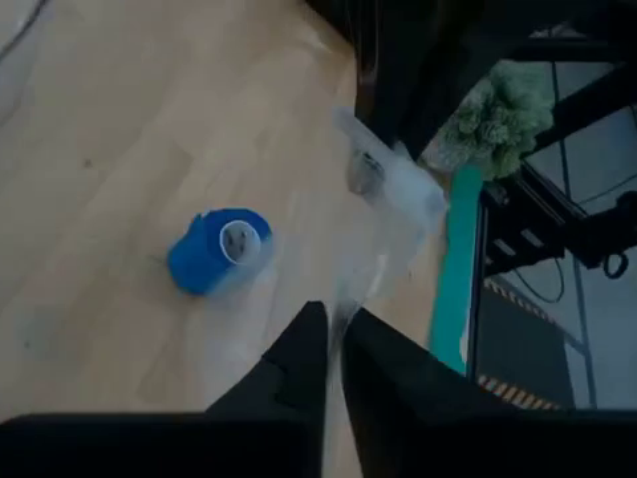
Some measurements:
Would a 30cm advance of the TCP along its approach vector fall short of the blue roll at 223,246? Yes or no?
no
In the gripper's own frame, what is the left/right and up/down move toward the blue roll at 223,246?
left: 5.3cm, down: 3.8cm
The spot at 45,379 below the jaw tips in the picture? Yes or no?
yes
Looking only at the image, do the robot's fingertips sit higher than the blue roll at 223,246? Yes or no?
no
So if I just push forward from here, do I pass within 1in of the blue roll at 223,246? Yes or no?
no
